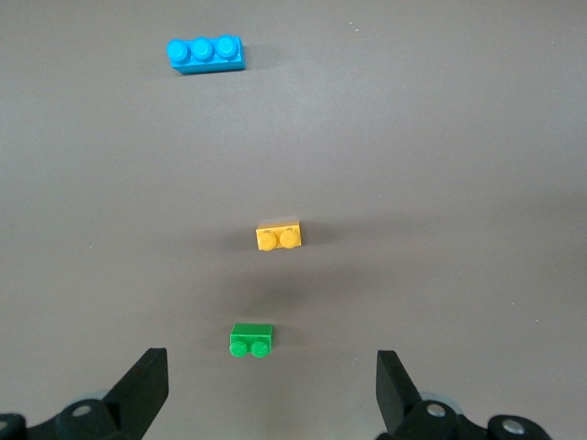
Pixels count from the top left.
wrist camera vertical offset from the gripper's centerline to the yellow block
Use cm. Count down as positive.
-1.4
Determine if the end effector, advanced 46 centimetres along its pointing direction, would still be short of the yellow block. Write 1 for yes and 0 for no.
0
